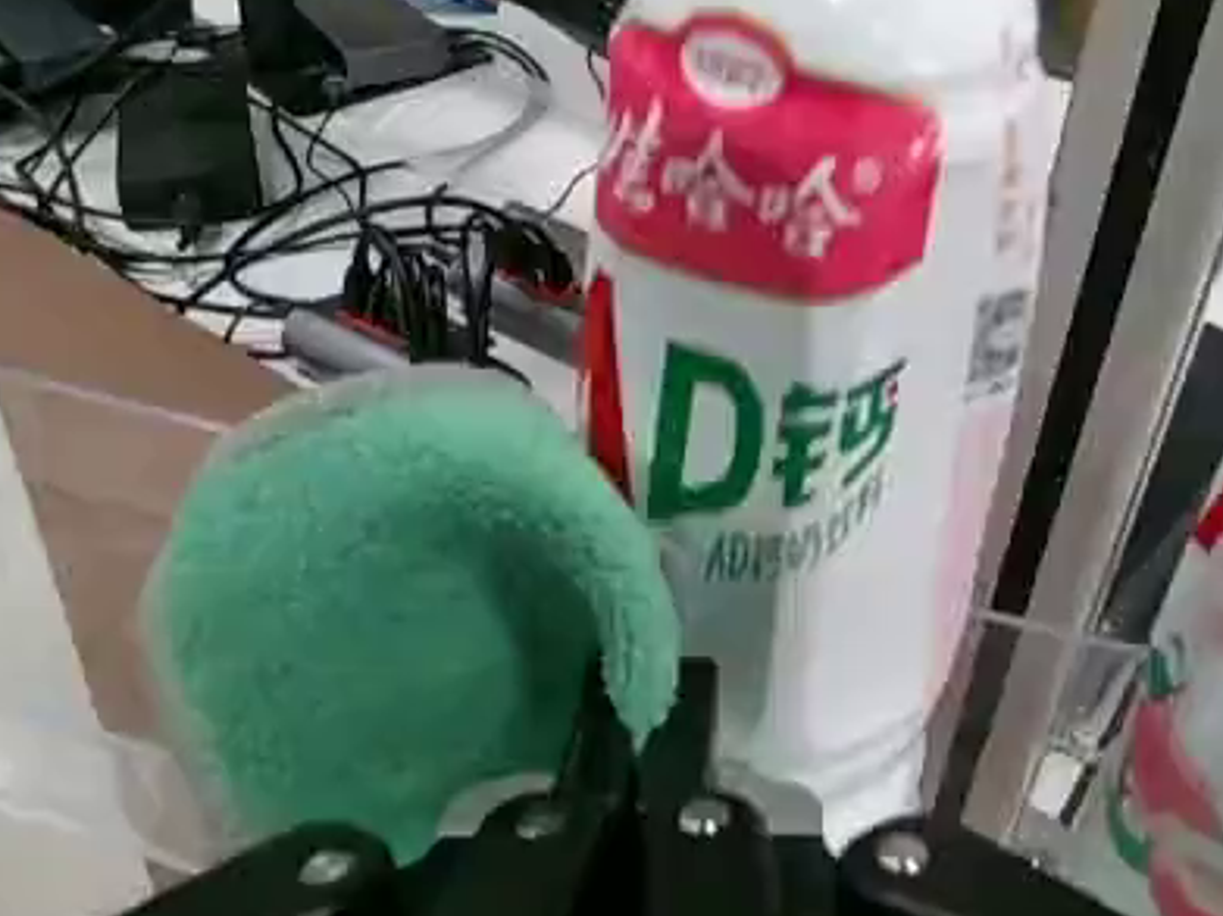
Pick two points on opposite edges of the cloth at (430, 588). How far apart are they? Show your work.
True size: about 6.3 cm
Endpoints: (163, 721), (620, 495)
Size in the image = sqrt((620 - 163)^2 + (721 - 495)^2) = 510 px
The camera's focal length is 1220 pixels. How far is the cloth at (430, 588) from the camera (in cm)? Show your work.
Distance from the camera = focal length * true size / size in the image = 1220 * 6.3 / 510 = 15.1 cm
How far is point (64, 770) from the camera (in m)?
0.208
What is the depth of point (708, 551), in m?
0.157
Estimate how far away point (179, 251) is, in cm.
71.5
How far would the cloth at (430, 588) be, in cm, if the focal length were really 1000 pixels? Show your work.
Distance from the camera = focal length * true size / size in the image = 1000 * 6.3 / 510 = 12.4 cm
